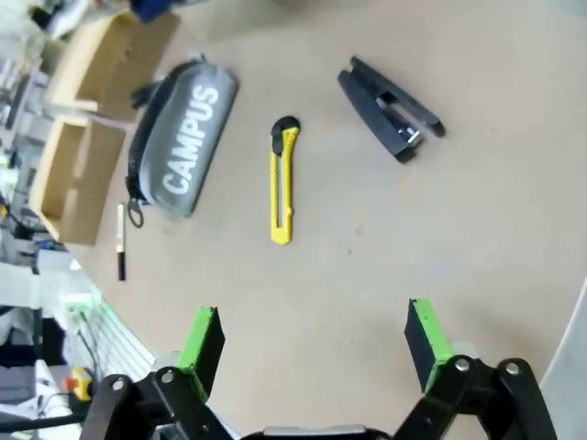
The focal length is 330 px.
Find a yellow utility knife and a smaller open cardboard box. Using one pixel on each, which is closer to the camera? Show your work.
Yellow utility knife: at (285, 179), depth ≈ 36.2 cm
Smaller open cardboard box: at (111, 45), depth ≈ 61.3 cm
Comparison: 36.2 < 61.3
Answer: yellow utility knife
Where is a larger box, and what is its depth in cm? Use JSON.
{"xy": [79, 179], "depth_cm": 52.6}
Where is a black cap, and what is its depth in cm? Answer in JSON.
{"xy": [122, 267], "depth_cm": 52.0}
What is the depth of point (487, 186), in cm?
26.0
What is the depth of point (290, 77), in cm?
38.8
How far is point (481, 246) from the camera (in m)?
0.26
